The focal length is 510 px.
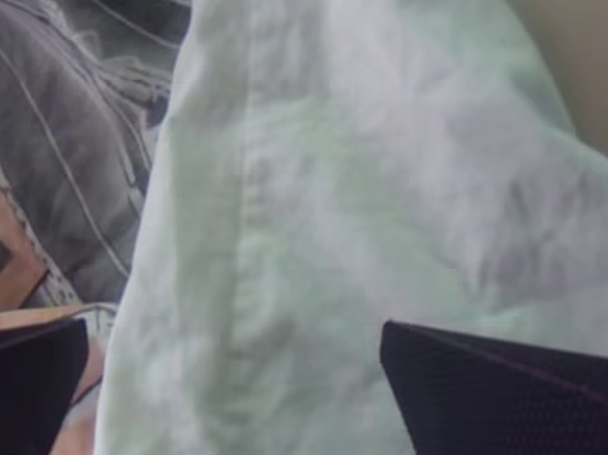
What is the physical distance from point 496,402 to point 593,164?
0.307 feet

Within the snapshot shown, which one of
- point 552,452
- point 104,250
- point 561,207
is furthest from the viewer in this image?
point 104,250

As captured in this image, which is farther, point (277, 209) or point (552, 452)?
point (277, 209)

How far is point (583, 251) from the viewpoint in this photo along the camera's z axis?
0.453ft

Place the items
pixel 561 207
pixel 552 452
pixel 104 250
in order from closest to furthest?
pixel 552 452
pixel 561 207
pixel 104 250

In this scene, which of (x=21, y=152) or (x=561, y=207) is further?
(x=21, y=152)

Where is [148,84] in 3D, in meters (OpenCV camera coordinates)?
(-0.060, -0.057, 0.189)

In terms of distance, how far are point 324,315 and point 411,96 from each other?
0.228ft

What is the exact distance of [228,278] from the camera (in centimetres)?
15.2

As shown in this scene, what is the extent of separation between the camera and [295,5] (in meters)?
0.169

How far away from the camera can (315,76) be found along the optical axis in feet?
0.539

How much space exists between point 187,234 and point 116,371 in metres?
0.048

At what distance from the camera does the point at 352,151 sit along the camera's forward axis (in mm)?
157

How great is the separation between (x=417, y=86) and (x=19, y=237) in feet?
0.560

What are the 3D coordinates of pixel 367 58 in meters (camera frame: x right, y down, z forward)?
(0.021, -0.053, 0.156)

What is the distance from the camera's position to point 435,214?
0.146 meters

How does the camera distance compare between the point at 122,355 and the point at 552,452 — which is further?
the point at 122,355

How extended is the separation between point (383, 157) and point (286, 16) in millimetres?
63

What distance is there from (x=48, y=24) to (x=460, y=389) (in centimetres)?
21.2

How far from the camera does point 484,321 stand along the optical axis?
0.142 m

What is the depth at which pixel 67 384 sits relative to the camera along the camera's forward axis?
9.6 centimetres

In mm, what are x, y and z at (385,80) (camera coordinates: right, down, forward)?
(26, -45, 152)

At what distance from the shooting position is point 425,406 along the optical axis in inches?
3.76
